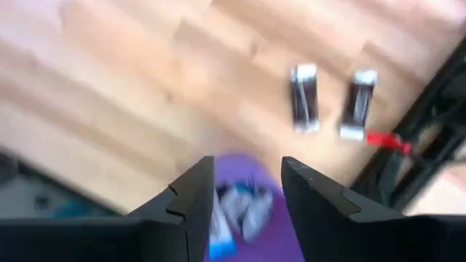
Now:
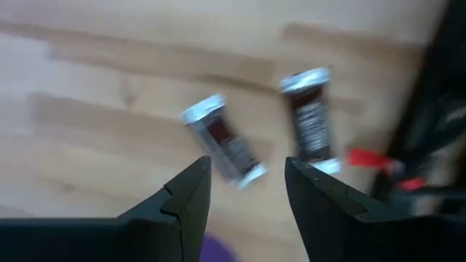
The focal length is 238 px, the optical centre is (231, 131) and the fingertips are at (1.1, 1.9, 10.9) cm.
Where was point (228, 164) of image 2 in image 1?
[306, 112]
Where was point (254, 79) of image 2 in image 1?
[338, 65]
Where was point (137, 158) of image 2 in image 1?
[238, 92]
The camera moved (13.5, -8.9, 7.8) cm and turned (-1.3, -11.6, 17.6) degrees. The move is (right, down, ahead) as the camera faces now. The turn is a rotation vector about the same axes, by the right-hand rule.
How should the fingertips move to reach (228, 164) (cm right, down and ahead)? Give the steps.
Same point in image 1: (306, 112)
Lens distortion: small
With the camera's turn undone = (306, 112) rotated by (1.3, 11.6, -17.6) degrees = (352, 73)
Shift in x = 352 − 228 = 124 px
Pixels from centre = 352 − 231 = 121 px
Depth = (focal length × move right − pixels from centre × move ahead) ÷ shift = (238 × 13.5 − 121 × 7.8) ÷ 124 = (3213 − 943.8) ÷ 124 = 2269.2 ÷ 124 = 18.3 cm
Right of the camera = (x − centre x) × depth ÷ focal length = (228 − 231) × 18.3 ÷ 238 = -0.2 cm
Down from the camera = (y − centre y) × depth ÷ focal length = (164 − 131) × 18.3 ÷ 238 = 2.5 cm
Offset = (right, down, depth) − fingertips = (-0.2, 2.5, 18.3) − (1.1, 1.9, 10.9) = (-1.3, 0.6, 7.4) cm
Is that point where the fingertips would close? no
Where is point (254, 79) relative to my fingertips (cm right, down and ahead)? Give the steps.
Same point in image 1: (338, 65)
Lens distortion: small
With the camera's turn undone = (338, 65) rotated by (1.3, 11.6, -17.6) degrees = (373, 11)
Shift in x = 373 − 254 = 119 px
Pixels from centre = 373 − 231 = 142 px
Depth = (focal length × move right − pixels from centre × move ahead) ÷ shift = (238 × 13.5 − 142 × 7.8) ÷ 119 = (3213 − 1107.6) ÷ 119 = 2105.4 ÷ 119 = 17.7 cm
Right of the camera = (x − centre x) × depth ÷ focal length = (254 − 231) × 17.7 ÷ 238 = 1.7 cm
Down from the camera = (y − centre y) × depth ÷ focal length = (79 − 131) × 17.7 ÷ 238 = -3.9 cm
Offset = (right, down, depth) − fingertips = (1.7, -3.9, 17.7) − (1.1, 1.9, 10.9) = (0.6, -5.8, 6.8) cm
Is that point where the fingertips would close? no
